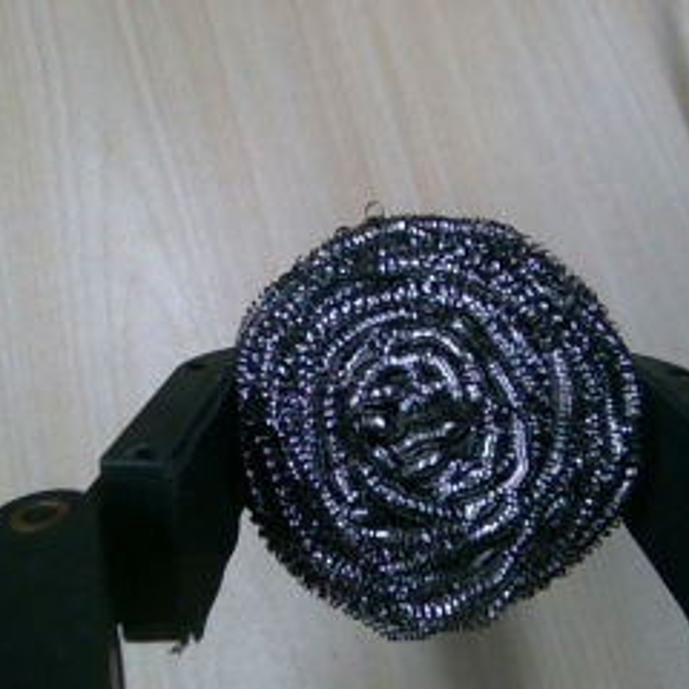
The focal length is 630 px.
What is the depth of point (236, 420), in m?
0.083
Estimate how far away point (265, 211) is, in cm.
16.8
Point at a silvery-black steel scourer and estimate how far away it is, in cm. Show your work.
Position in the image: (440, 400)
Edges: (264, 536), (595, 299)
Apparent span = sqrt((595 - 264)^2 + (536 - 299)^2) = 407 px
Physical span ≈ 5.0 cm
Depth = focal length * physical span / apparent span = 630 * 5.0 / 407 = 7.7 cm
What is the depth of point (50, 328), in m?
0.168
